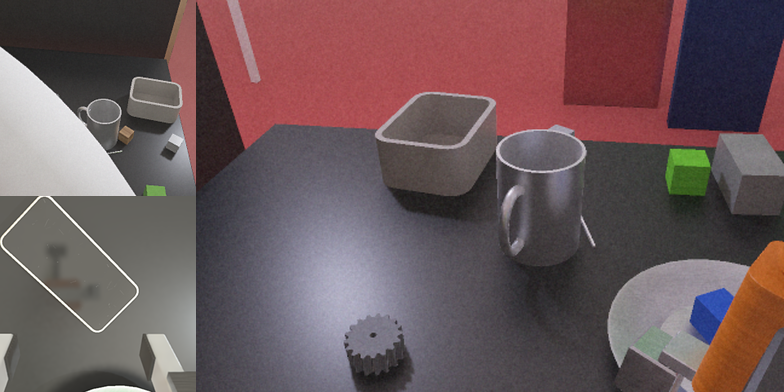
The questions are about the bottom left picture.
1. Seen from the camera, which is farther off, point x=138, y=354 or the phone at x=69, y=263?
Point x=138, y=354
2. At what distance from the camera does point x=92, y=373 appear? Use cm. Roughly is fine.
27 centimetres
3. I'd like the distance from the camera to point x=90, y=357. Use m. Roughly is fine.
0.27 metres
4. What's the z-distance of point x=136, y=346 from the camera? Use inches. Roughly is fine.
11 inches
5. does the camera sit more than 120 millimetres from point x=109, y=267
Yes
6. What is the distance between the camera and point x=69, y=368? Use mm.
263 millimetres
